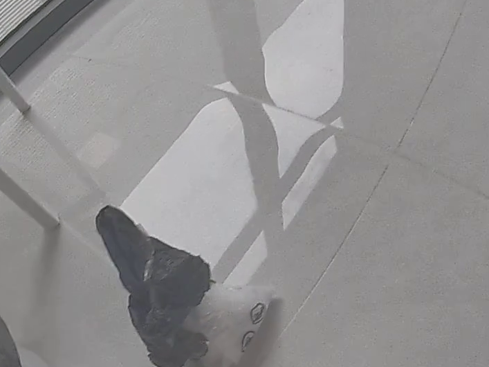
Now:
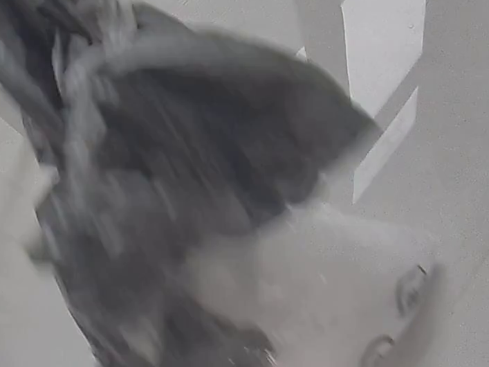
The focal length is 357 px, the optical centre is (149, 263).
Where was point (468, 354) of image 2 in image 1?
[285, 347]
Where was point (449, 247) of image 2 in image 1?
[277, 304]
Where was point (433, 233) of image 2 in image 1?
[271, 299]
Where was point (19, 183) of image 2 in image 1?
[53, 265]
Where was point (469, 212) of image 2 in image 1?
[288, 289]
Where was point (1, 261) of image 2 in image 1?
[50, 315]
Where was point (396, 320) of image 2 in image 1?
[255, 335]
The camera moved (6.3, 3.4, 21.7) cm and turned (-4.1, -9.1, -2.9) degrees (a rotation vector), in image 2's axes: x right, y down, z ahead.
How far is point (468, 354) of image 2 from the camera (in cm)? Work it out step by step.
Same point in image 1: (285, 347)
Lens distortion: too large to triangulate
Estimated depth ≈ 10.8 cm
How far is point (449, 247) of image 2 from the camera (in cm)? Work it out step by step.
Same point in image 1: (277, 304)
Lens distortion: too large to triangulate
Estimated depth ≈ 12.5 cm
